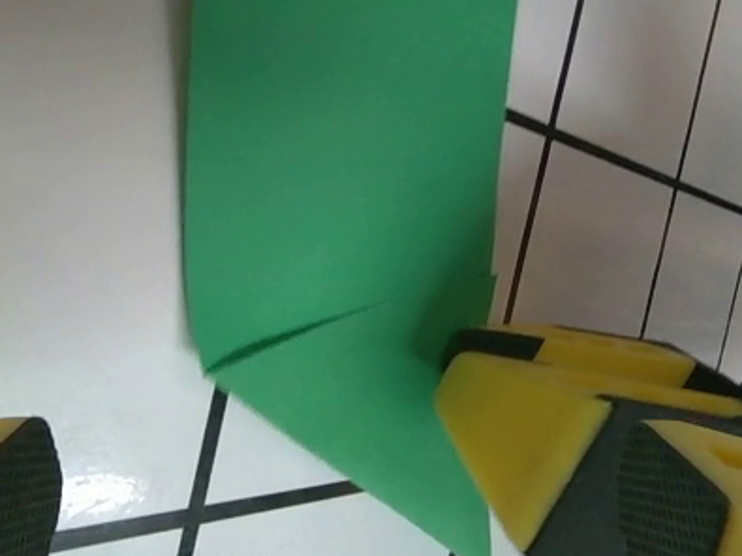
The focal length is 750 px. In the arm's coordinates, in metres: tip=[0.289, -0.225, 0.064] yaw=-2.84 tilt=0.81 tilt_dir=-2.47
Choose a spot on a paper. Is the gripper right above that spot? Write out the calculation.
Paper: pixel (350, 104)
Going straight down, the gripper lands at: (122, 332)
Error right in the picture: about 0.053 m
Error up in the picture: about 0.037 m
Picture right, in the arm's axes = (cos(yaw), sin(yaw)) = (cos(-2.84), sin(-2.84)) = (-0.955, -0.297)
Picture up, in the arm's axes = (-sin(yaw), cos(yaw)) = (0.297, -0.955)
Move = error right * picture right + error up * picture up = 0.053 * (-0.955, -0.297) + 0.037 * (0.297, -0.955) = (-0.040, -0.051) m
New position = tip + move = (0.289, -0.225) + (-0.040, -0.051) = (0.249, -0.276) m
Length of the move = sqrt((-0.040)^2 + (-0.051)^2) = 0.065 m
Lined up (within 0.02 m)? 0.065 >= 0.02, so no
